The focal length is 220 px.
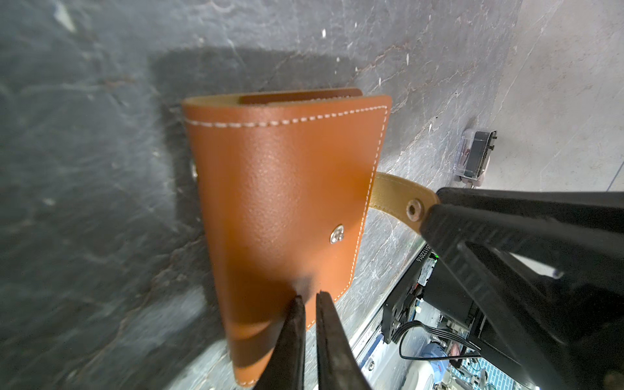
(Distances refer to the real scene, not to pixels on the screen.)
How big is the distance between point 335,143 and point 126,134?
0.184ft

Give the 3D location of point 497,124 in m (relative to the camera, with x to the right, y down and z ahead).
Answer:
(0.371, -0.112, 0.436)

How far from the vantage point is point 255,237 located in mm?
63

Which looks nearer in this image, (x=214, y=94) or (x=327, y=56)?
(x=214, y=94)

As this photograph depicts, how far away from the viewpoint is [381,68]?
4.60 inches

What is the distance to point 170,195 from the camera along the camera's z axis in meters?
0.061

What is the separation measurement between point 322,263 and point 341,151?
0.153 ft

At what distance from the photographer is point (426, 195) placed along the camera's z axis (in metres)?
0.093

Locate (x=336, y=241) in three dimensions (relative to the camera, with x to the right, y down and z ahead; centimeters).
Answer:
(1.1, 2.3, 9.6)

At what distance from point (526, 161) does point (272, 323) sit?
0.560 meters

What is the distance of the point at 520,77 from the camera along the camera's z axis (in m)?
0.391

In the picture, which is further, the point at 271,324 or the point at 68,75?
the point at 271,324

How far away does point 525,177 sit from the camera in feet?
1.428

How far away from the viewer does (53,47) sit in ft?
0.134

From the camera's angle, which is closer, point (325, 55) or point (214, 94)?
point (214, 94)

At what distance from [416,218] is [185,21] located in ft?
0.335

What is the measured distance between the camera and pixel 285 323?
7.7 centimetres
